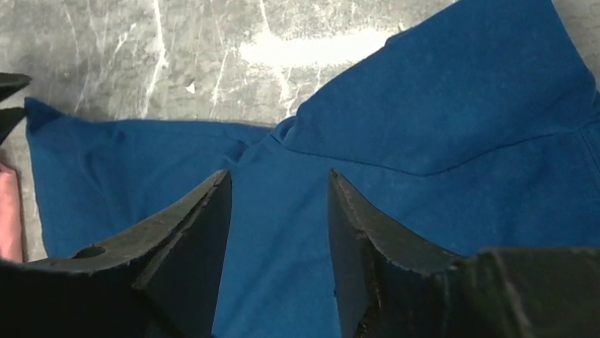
Query: How far left/right must the TCP travel to sit in line with the blue cloth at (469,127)? (Unit: mm)
Result: 101 right
Query: By how much should the gripper move forward to bring its tips level with the blue cloth? (Unit: mm)
Result: 58
